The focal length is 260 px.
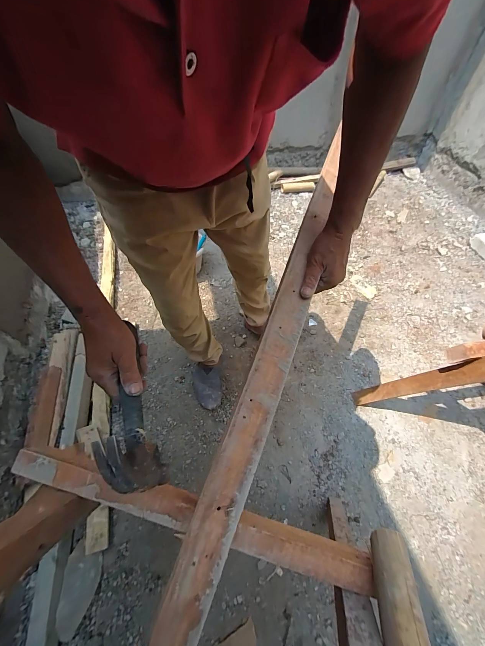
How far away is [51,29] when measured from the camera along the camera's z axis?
0.178 m

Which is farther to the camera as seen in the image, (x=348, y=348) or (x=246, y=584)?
(x=348, y=348)

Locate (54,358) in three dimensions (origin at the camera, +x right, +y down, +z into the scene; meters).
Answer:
(-0.754, 0.155, 1.112)

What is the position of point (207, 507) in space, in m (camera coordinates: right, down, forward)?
(-0.048, 0.265, 0.354)

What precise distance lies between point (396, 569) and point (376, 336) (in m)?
1.064

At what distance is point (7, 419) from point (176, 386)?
55.7 centimetres

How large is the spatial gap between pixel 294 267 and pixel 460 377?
560mm

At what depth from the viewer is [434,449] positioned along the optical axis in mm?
900

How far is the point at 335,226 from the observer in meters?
0.427

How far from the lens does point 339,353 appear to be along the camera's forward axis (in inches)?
45.74

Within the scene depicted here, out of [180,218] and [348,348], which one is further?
[348,348]

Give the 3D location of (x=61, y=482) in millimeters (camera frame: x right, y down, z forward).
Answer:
(-293, 264, 428)

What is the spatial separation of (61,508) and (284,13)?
0.594 meters

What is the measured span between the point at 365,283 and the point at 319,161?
1.199 m

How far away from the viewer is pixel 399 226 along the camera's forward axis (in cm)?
180.1

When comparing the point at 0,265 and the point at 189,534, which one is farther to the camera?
the point at 0,265

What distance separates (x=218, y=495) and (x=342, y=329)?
3.472 ft

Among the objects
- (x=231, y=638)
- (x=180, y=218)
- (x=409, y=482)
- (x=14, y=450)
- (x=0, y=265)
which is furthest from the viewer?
(x=0, y=265)

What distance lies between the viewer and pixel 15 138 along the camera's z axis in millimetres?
344

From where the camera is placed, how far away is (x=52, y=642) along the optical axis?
690 millimetres

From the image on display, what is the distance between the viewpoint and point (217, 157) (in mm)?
304

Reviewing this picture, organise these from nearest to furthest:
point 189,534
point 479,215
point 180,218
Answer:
point 189,534 < point 180,218 < point 479,215

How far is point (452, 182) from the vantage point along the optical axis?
2123 millimetres
